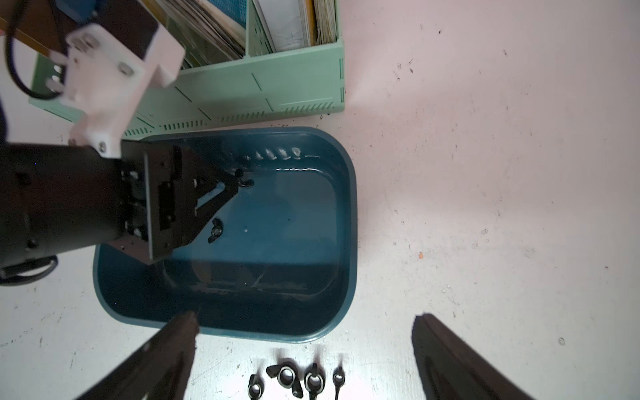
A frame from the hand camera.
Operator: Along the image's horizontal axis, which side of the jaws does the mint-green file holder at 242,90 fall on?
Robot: left
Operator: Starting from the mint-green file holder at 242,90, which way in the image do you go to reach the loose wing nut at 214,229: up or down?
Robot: down
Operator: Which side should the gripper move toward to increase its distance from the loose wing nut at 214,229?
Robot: right
